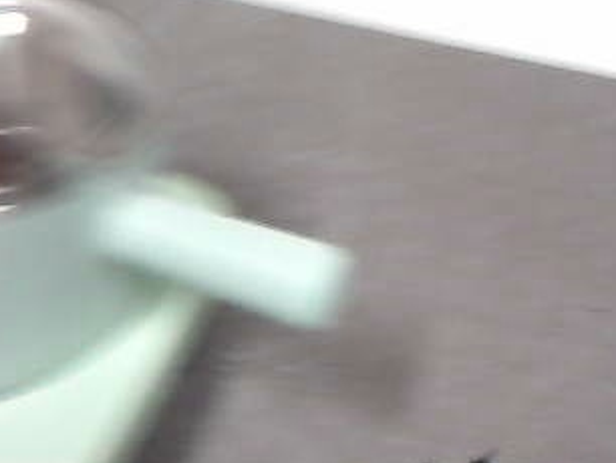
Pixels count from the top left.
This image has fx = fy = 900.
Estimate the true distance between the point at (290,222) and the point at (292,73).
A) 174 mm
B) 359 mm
A
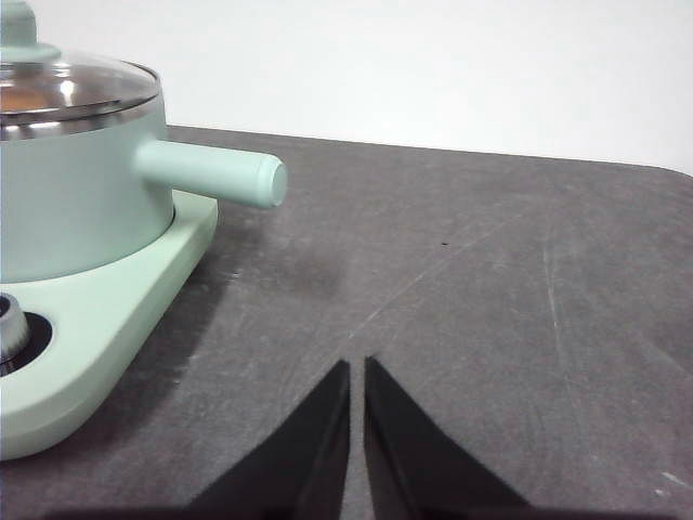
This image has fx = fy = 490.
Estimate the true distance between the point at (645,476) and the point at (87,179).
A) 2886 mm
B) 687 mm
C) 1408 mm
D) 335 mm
D
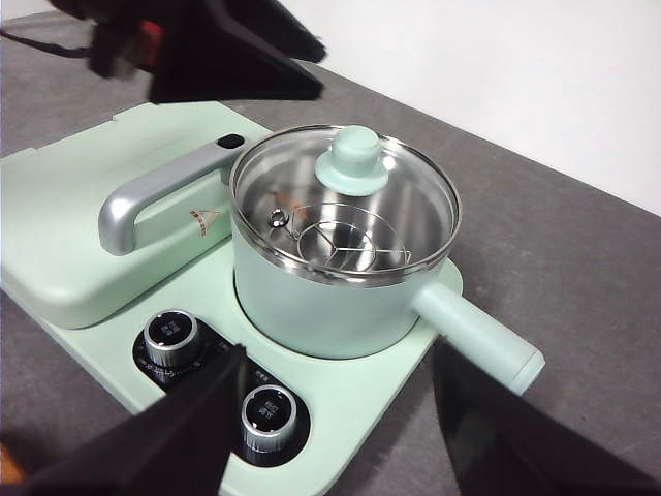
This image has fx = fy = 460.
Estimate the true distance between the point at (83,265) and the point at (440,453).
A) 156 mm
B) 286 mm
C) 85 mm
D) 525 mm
B
